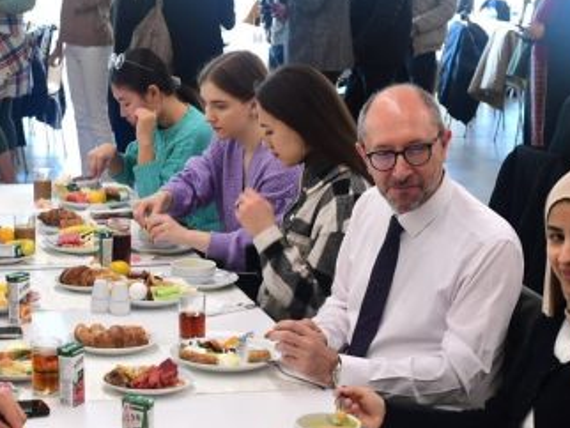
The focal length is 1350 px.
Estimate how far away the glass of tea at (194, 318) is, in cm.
340.0
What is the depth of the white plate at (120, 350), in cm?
329.7
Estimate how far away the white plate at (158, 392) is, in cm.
300.0
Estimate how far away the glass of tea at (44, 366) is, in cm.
296.7
